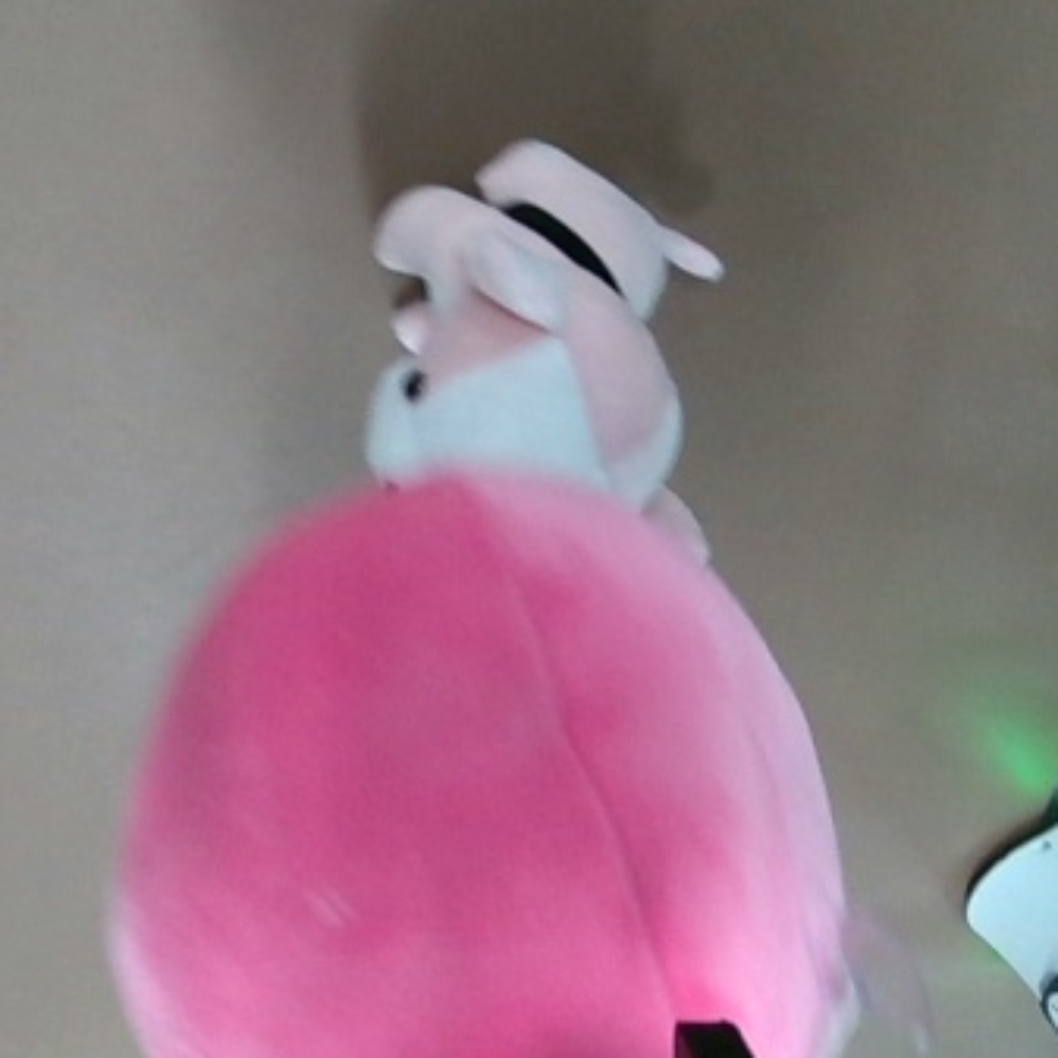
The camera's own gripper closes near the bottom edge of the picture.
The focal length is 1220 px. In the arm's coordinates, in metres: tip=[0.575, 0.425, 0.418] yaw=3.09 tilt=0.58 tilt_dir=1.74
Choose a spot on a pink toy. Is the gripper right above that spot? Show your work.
Pink toy: at (485, 814)
Going straight down, the gripper lands at: (212, 103)
Gap right in the image ≈ 0.034 m
Gap up in the image ≈ -0.011 m
Image right, in the arm's axes = (cos(yaw), sin(yaw)) = (cos(3.09), sin(3.09)) = (-0.999, 0.052)
Image up, in the arm's axes = (-sin(yaw), cos(yaw)) = (-0.052, -0.999)
Move = gap right · image right + gap up · image up = 0.034 · (-0.999, 0.052) + (-0.011) · (-0.052, -0.999) = (-0.033, 0.013) m
Goal = tip + move = (0.575, 0.425) + (-0.033, 0.013) = (0.542, 0.438) m
Length of the move = √((-0.033)² + 0.013²) = 0.035 m
Lined up (within 0.02 m)? 0.035 ≥ 0.02, so no
